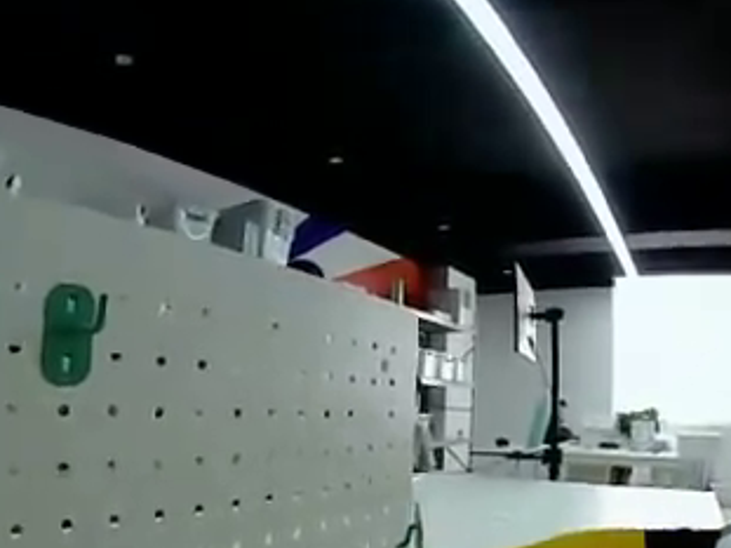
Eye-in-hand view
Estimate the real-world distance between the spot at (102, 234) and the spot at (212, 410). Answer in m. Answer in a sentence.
The 3D distance between the spot at (102, 234) and the spot at (212, 410) comes to 0.11 m.
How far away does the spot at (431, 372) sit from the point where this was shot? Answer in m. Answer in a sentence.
In this image, the depth of the spot at (431, 372) is roughly 4.23 m.
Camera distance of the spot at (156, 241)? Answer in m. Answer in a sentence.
The distance from the camera to the spot at (156, 241) comes out to 0.24 m.
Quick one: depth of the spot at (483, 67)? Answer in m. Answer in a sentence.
Relative to the camera, the spot at (483, 67) sits at a depth of 2.76 m.
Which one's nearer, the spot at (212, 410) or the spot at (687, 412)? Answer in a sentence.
Checking the spot at (212, 410) against the spot at (687, 412), the one with less depth is the spot at (212, 410).
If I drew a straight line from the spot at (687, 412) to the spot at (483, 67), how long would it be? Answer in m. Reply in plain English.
Straight-line distance, the spot at (687, 412) to the spot at (483, 67): 3.95 m.
